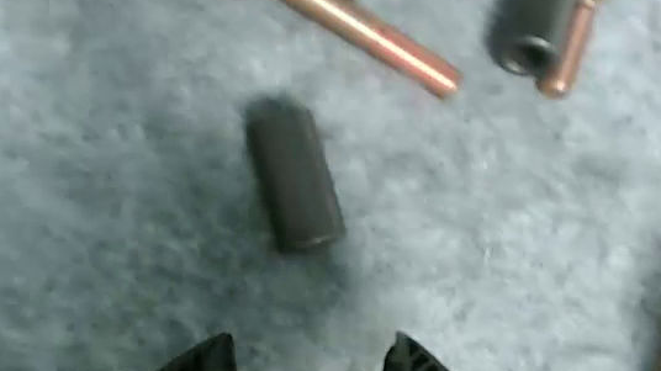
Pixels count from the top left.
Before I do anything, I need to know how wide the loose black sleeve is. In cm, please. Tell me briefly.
It measures about 1.8 centimetres.

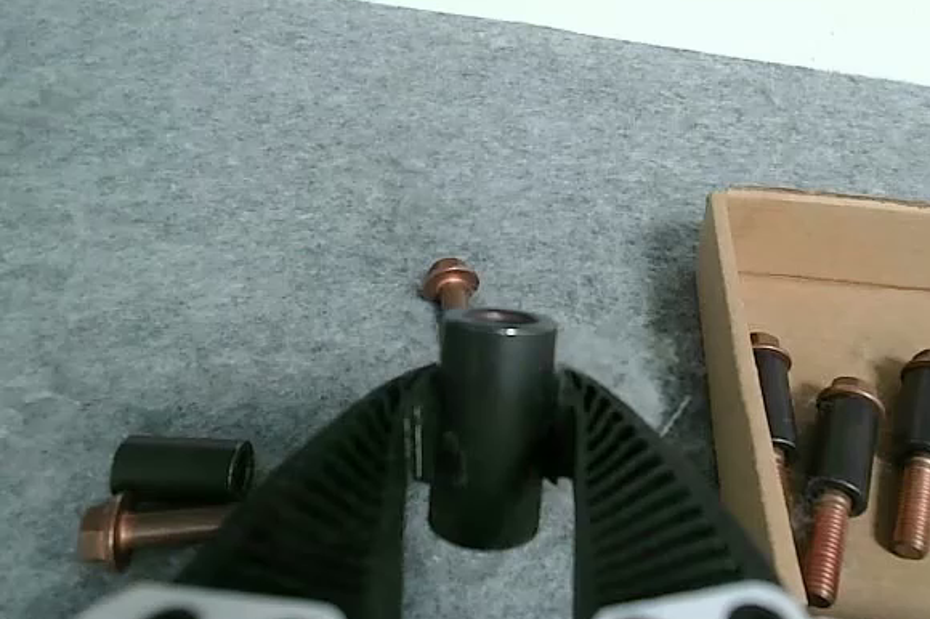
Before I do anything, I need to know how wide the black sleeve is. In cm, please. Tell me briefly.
It measures about 2.4 centimetres.

